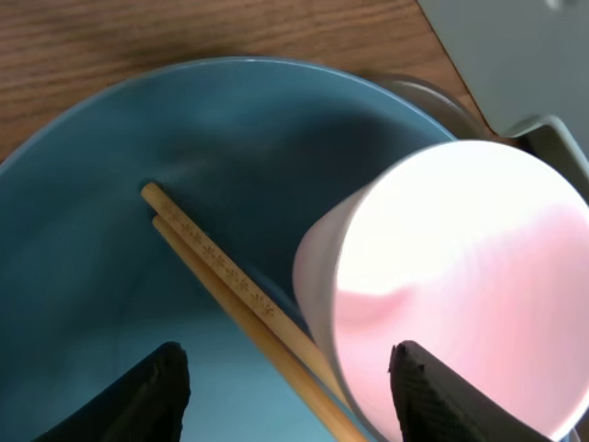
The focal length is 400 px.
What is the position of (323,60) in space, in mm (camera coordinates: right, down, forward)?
(15, -85, 211)

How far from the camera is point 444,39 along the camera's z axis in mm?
228

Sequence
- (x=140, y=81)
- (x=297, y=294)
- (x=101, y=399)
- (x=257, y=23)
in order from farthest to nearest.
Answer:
(x=257, y=23) → (x=297, y=294) → (x=140, y=81) → (x=101, y=399)

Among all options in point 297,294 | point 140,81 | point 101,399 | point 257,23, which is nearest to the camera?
point 101,399

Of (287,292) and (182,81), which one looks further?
(287,292)

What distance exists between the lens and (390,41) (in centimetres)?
22.4

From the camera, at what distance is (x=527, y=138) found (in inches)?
8.41

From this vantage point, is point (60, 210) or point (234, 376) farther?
point (234, 376)

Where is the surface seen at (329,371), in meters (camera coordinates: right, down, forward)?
(0.012, 0.050, 0.133)

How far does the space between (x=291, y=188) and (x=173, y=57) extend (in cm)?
8.8

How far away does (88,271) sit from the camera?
5.84 inches

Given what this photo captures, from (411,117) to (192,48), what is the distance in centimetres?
11.4

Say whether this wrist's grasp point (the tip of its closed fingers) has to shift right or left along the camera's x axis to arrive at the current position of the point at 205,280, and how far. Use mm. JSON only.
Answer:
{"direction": "left", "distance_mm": 30}

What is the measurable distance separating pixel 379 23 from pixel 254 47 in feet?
0.247

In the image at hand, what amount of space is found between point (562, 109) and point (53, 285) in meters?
0.228

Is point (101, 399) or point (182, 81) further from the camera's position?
point (182, 81)

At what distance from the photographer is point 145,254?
6.32 inches

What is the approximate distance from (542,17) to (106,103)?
0.187 m

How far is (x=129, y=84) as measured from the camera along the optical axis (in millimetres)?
130

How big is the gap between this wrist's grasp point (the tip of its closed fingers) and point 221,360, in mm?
74

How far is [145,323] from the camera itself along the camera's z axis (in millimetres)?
157

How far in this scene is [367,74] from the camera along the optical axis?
0.215 metres

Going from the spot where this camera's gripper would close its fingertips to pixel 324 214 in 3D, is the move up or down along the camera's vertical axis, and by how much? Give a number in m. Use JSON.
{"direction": "up", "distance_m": 0.037}

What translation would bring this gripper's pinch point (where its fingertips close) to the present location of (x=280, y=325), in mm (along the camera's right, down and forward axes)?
(-2, 2, 42)

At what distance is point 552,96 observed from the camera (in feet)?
0.616

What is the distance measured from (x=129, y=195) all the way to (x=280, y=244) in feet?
0.216

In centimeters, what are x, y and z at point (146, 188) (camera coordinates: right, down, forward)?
(-5.9, -1.3, 15.7)
